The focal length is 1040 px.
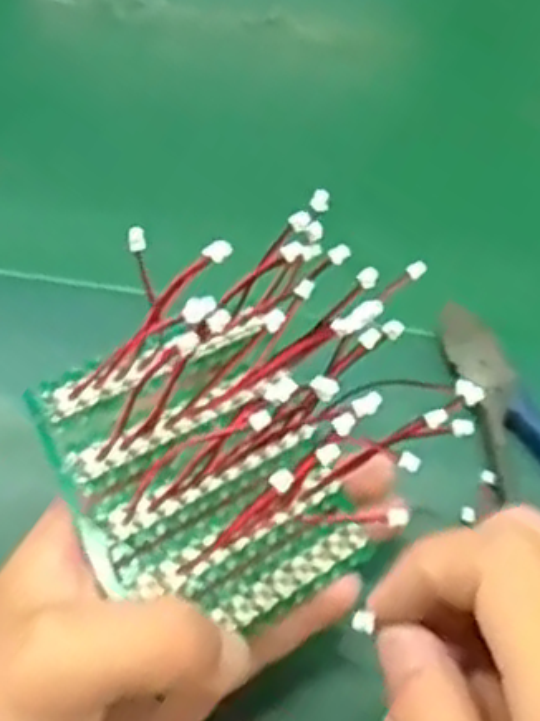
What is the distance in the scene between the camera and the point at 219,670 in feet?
0.90

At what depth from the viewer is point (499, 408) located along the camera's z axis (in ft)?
1.21

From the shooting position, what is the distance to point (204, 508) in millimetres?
302

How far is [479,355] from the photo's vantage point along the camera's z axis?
37.5 centimetres

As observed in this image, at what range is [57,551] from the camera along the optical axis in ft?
0.94

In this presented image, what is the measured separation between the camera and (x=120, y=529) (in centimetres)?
28.6

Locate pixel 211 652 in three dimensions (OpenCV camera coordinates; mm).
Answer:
(-14, 71, 271)

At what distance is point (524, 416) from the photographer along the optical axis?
36.6cm

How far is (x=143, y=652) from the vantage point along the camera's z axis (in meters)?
0.26

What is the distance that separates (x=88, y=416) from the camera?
29.1 centimetres

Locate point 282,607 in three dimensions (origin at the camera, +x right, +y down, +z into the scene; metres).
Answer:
(0.004, 0.068, 0.307)
